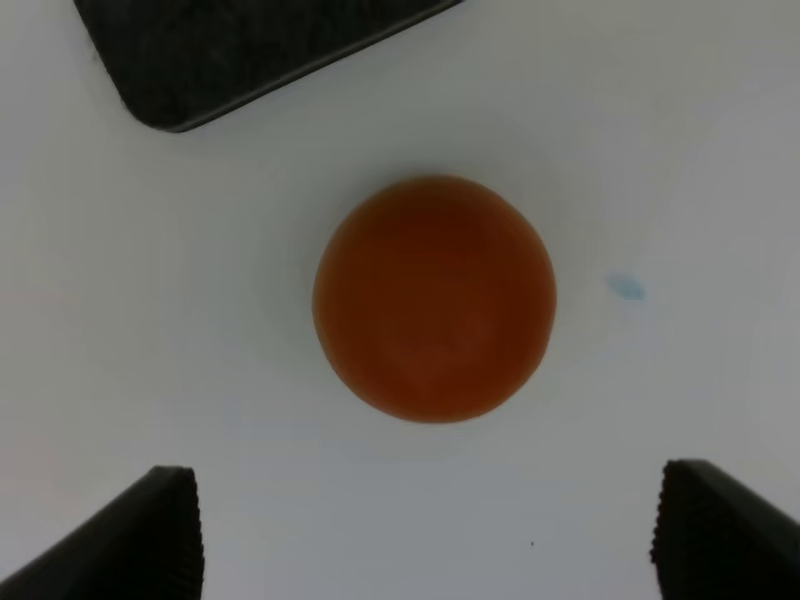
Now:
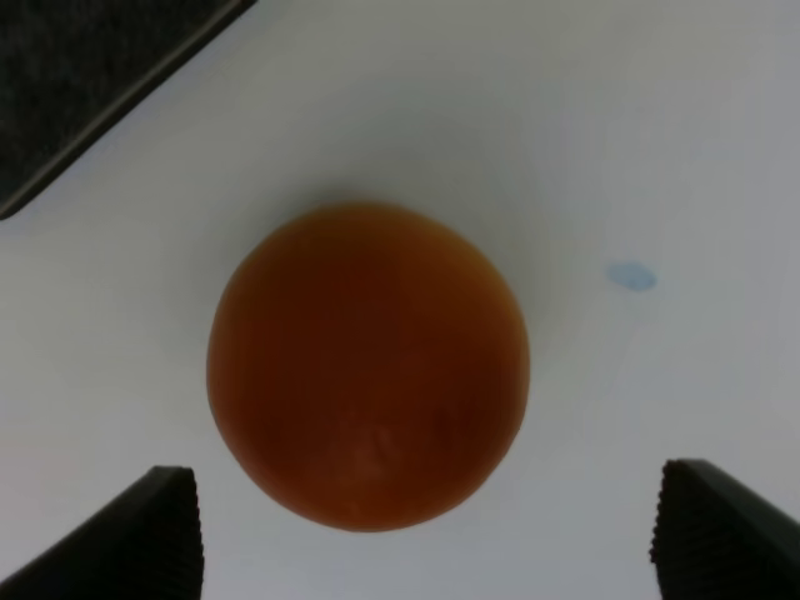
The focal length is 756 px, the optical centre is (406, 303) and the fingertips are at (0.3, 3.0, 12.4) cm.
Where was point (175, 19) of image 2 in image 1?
[367, 20]
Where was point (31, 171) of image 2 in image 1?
[231, 97]
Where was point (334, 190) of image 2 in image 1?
[421, 169]
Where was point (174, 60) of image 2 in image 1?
[352, 49]
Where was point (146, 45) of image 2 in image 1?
[342, 32]
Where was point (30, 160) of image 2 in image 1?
[233, 90]
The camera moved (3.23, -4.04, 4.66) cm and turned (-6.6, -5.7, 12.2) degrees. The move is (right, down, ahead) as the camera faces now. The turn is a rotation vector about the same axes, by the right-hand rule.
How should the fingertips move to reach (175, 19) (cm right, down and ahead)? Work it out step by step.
Match in image 1: (367, 20)
Lens distortion: small
Corrected for the turn = (367, 20) rotated by (6.6, 5.7, -12.2) degrees = (370, -75)
Parallax in x = 370 - 175 = 195 px
Pixels from centre = 370 - 406 = -36 px
Depth = (focal length * move right - pixels from centre * move ahead) / parallax = (756 * 3.23 - (-36) * 4.66) / 195 = (2441.88 - (-167.76)) / 195 = 2609.64 / 195 = 13.4 cm
Right of the camera = (x - centre x) * depth / focal length = (175 - 406) * 13.4 / 756 = -4.1 cm
Down from the camera = (y - centre y) * depth / focal length = (19 - 303) * 13.4 / 756 = -5.0 cm
Offset = (right, down, depth) - fingertips = (-4.1, -5.0, 13.4) - (0.3, 3.0, 12.4) = (-4.4, -8.0, 1.0) cm
Between the fingers? no
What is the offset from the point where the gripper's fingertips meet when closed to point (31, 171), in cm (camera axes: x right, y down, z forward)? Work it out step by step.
Match in image 1: (231, 97)
Lens distortion: small
Corrected for the turn = (231, 97) rotated by (6.6, 5.7, -12.2) degrees = (254, 41)
Parallax in x = 254 - 31 = 223 px
Pixels from centre = 254 - 406 = -152 px
Depth = (focal length * move right - pixels from centre * move ahead) / parallax = (756 * 3.23 - (-152) * 4.66) / 223 = (2441.88 - (-708.32)) / 223 = 3150.2 / 223 = 14.1 cm
Right of the camera = (x - centre x) * depth / focal length = (31 - 406) * 14.1 / 756 = -7.0 cm
Down from the camera = (y - centre y) * depth / focal length = (171 - 303) * 14.1 / 756 = -2.5 cm
Offset = (right, down, depth) - fingertips = (-7.0, -2.5, 14.1) - (0.3, 3.0, 12.4) = (-7.3, -5.5, 1.7) cm
Between the fingers? no
